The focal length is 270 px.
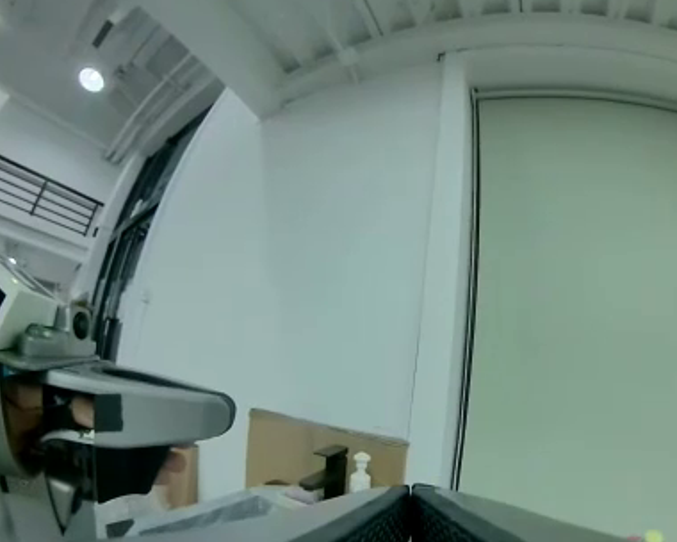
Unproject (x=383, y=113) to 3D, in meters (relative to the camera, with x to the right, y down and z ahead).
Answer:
(0.177, -0.754, 1.255)

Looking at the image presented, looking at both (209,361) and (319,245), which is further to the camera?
(209,361)

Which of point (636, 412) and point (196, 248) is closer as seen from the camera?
point (636, 412)

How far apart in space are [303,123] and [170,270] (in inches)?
46.95

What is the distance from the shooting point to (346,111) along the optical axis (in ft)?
4.66

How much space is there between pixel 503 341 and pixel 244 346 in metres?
0.96

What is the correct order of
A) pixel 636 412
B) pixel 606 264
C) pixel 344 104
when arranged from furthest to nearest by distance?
1. pixel 344 104
2. pixel 606 264
3. pixel 636 412

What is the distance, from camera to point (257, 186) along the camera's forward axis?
1518mm

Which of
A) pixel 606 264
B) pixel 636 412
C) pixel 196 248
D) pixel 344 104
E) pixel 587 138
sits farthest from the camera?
pixel 196 248

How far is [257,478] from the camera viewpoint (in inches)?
30.32

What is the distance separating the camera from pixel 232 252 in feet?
4.52

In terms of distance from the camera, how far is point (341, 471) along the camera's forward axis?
1.786 ft

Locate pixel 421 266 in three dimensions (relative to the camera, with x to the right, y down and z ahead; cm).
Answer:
(24.5, -2.0, 79.6)

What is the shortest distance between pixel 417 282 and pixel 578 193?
0.74m

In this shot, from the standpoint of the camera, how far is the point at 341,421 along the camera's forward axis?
2.352 feet

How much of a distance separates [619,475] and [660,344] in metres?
0.45

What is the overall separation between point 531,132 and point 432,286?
0.95m

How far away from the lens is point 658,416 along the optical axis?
0.35 m

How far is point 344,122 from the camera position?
1374mm

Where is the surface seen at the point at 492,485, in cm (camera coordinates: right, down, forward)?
(43.9, 63.3, 53.8)

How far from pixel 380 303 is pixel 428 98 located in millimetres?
996

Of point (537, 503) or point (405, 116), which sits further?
point (405, 116)

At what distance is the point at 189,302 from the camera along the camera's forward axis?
1.45 meters
